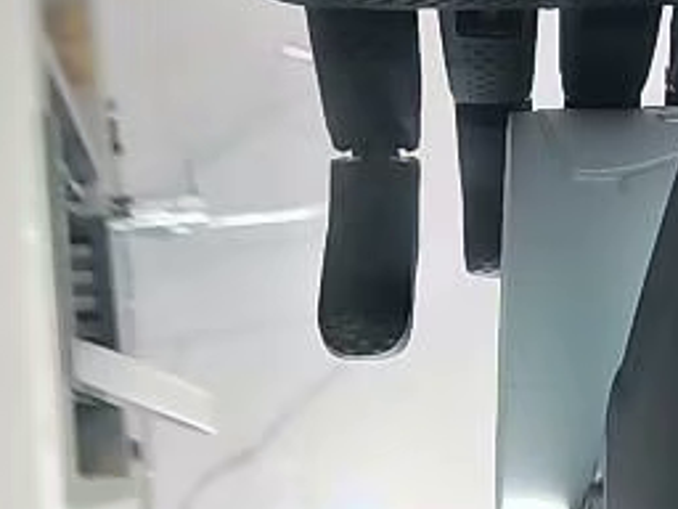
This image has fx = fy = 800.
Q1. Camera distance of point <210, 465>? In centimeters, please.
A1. 101.6

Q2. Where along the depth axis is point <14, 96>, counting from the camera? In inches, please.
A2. 22.6

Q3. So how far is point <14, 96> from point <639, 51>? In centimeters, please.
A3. 51.5

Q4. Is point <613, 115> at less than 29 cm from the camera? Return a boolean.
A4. True

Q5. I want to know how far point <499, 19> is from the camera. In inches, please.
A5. 5.2

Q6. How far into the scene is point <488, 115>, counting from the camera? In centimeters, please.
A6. 14.8

